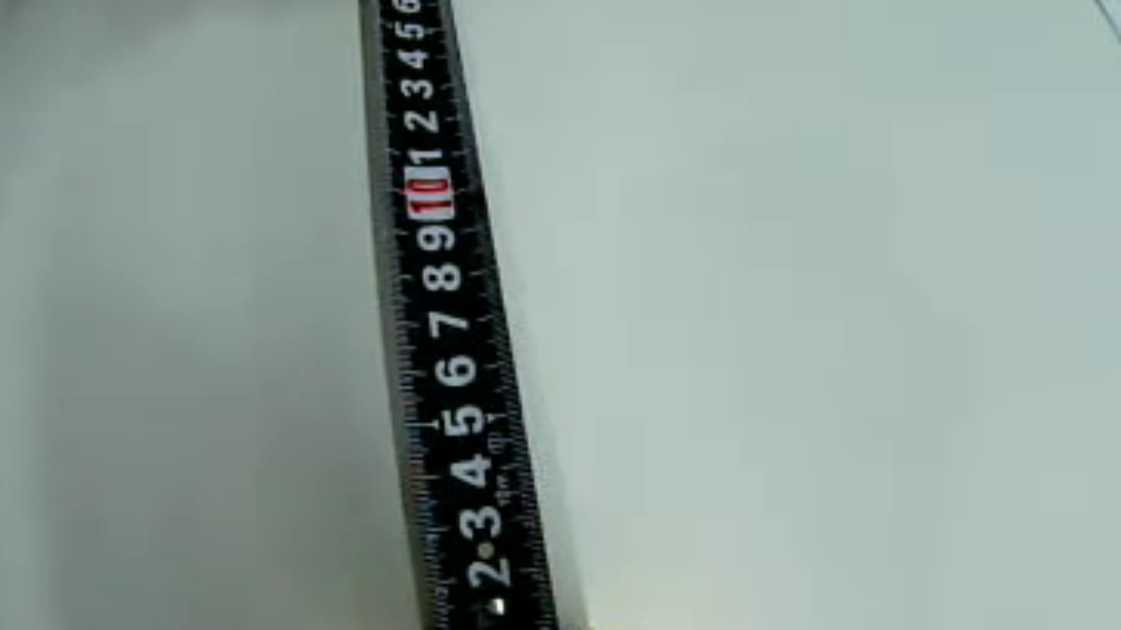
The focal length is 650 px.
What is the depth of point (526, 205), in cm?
15.5
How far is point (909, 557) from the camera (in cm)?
13.4
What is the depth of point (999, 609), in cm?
12.9
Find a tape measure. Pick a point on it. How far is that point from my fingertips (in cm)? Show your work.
Where the fingertips would meet: pixel (526, 611), depth ≈ 12.5 cm
Tape measure: pixel (467, 452), depth ≈ 11.6 cm
Forward = object depth − fingertip depth = 11.6 − 12.5 = -0.9 cm
Right of the fingertips ≈ -1.1 cm
Down from the fingertips ≈ -3.7 cm
Distance = √(forward² + right² + down²) = √((-0.9)² + (-1.1)² + (-3.7)²) = 4.0 cm
